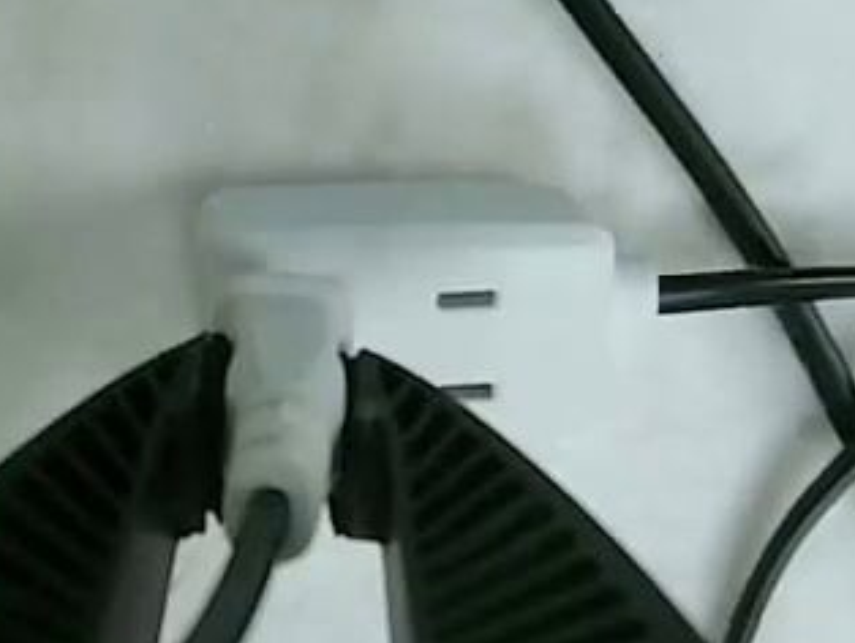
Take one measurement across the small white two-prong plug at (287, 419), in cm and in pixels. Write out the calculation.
True size ≈ 1.2 cm
Opposite edges: (227, 419), (344, 419)
Size in pixels = 344 - 227 = 117 px
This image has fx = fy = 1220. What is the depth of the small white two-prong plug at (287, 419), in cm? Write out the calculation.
Depth = focal length · true size / size in pixels = 1220 · 1.2 / 117 = 12.5 cm
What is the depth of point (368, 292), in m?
0.148
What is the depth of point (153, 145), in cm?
16.3
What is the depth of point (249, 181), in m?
0.164
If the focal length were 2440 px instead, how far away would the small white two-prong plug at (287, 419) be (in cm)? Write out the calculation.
Depth = focal length · true size / size in pixels = 2440 · 1.2 / 117 = 25.0 cm
